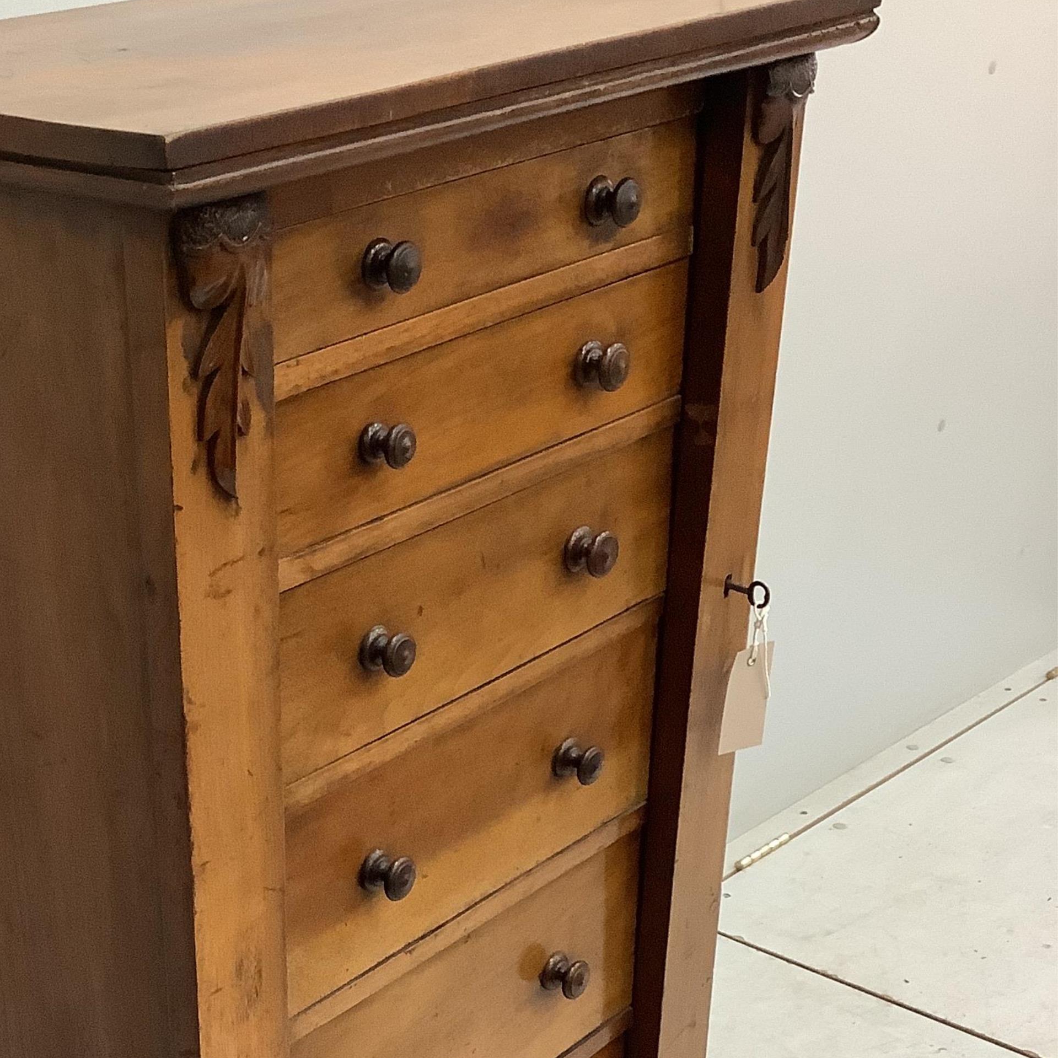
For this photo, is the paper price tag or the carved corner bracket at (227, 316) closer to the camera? carved corner bracket
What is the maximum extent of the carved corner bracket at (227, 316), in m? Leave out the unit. 0.16
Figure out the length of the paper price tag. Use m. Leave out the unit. 0.10
